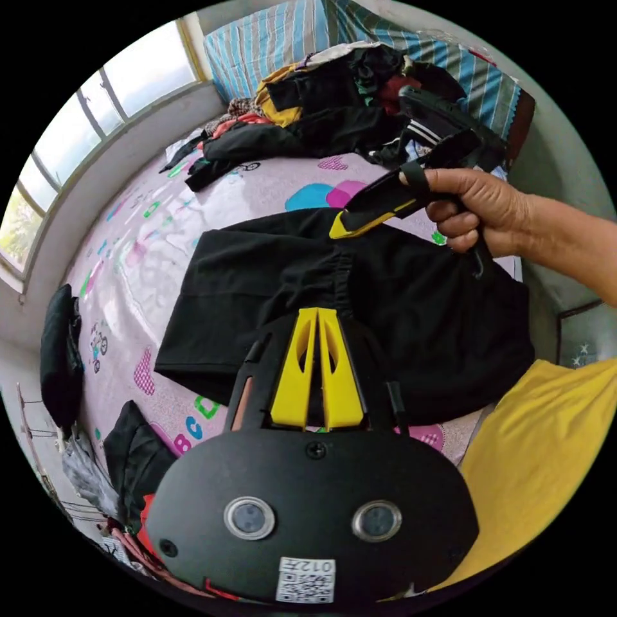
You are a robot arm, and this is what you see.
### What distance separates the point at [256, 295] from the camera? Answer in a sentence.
That's 30.8 cm.

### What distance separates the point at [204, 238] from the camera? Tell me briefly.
Roughly 35.7 cm.

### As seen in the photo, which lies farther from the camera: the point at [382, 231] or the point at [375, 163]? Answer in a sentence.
The point at [375, 163] is farther.

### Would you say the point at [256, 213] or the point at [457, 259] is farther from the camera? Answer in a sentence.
The point at [256, 213] is farther.

